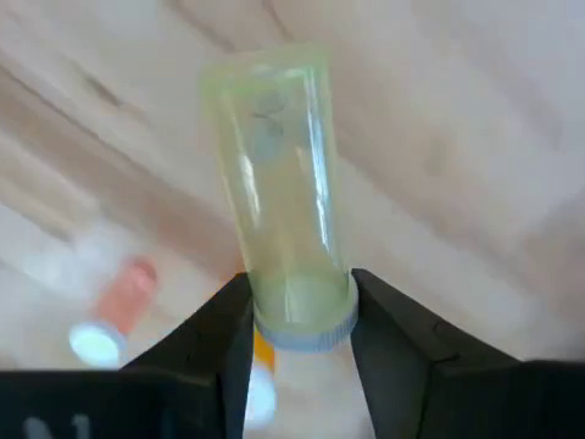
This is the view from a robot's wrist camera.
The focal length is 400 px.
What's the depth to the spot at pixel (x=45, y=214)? 0.222 metres
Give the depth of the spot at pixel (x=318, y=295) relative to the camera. 0.089 metres
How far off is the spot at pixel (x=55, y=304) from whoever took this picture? 0.257 metres
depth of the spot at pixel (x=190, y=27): 0.172 metres
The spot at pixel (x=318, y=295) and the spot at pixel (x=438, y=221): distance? 0.145 metres
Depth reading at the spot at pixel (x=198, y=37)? 0.174 metres
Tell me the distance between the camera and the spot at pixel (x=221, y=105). 0.084 metres
